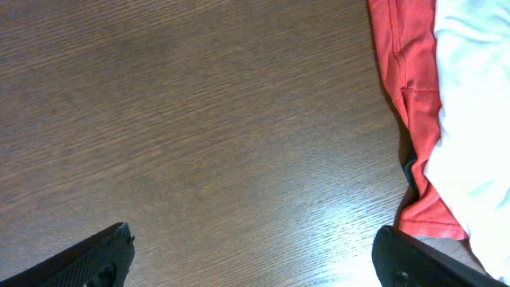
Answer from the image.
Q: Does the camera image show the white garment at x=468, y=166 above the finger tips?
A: yes
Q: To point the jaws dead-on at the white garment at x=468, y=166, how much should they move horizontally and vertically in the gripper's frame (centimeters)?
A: 19.4 cm to the right, 4.4 cm down
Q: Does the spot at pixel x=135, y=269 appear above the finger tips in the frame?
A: no
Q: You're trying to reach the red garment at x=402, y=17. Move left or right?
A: right
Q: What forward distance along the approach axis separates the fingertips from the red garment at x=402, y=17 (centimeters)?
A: about 17.8 cm
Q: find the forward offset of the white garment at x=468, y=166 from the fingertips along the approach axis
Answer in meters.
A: about 0.131 m
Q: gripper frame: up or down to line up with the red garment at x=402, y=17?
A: up
